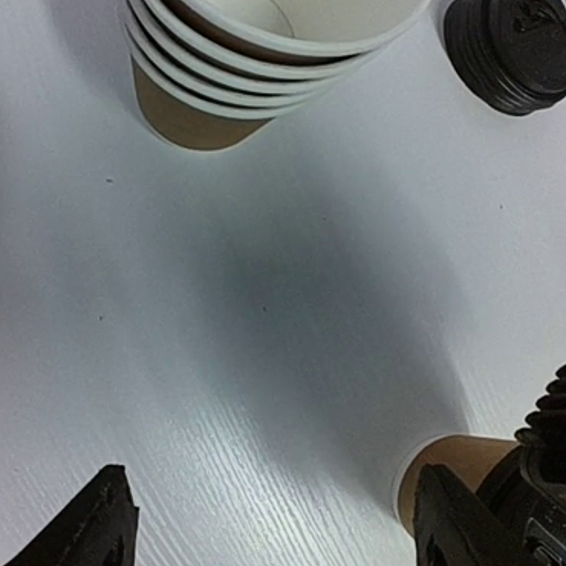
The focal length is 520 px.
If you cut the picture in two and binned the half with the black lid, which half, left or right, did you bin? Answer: right
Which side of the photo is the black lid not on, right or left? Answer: left
